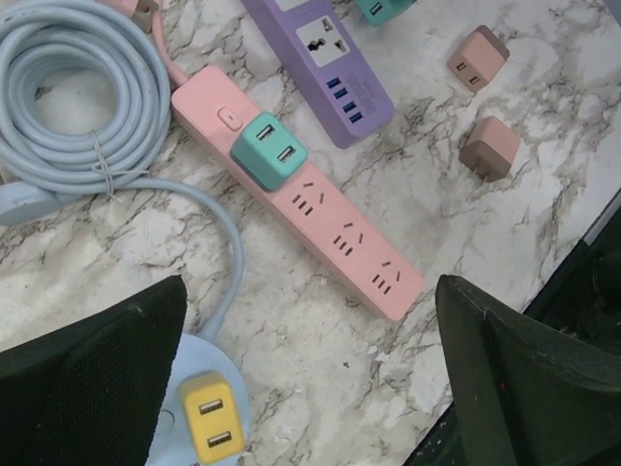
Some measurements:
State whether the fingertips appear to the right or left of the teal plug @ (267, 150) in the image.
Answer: Right.
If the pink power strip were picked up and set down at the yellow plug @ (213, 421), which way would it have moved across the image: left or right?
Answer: Left.
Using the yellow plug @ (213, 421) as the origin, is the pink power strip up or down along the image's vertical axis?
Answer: Up.
